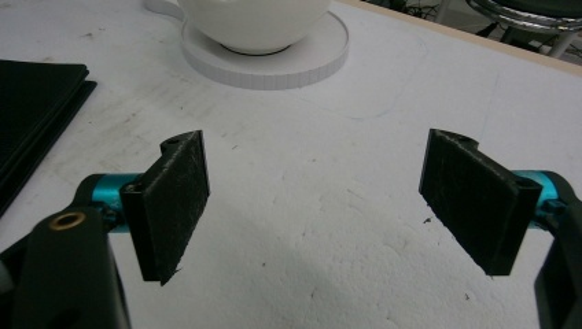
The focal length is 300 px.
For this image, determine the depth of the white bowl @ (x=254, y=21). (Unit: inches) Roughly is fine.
Looks like 9 in.
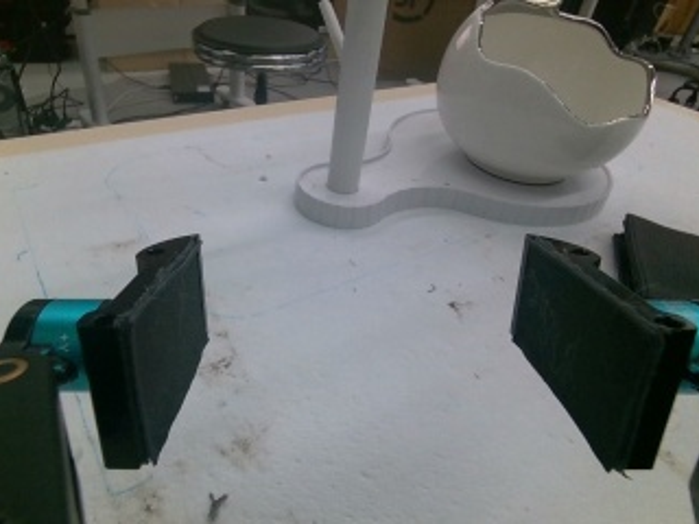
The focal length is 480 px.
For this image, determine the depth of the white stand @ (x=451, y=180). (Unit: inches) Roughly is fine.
Looks like 13 in.
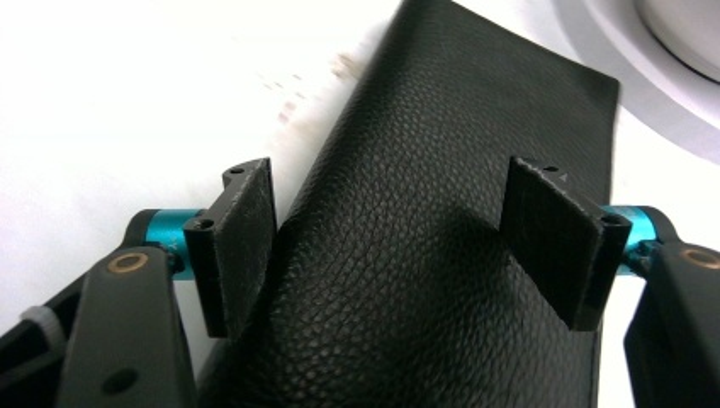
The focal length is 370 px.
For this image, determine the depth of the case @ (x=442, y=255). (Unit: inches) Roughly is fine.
Looks like 4 in.
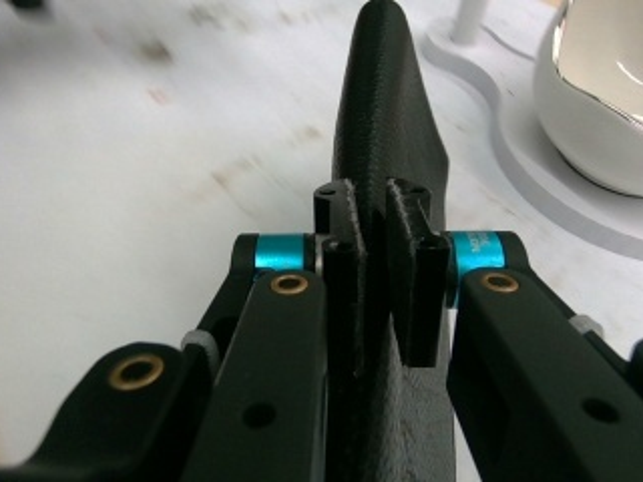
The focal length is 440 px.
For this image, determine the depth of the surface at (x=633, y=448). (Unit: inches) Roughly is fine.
Looks like 2 in.
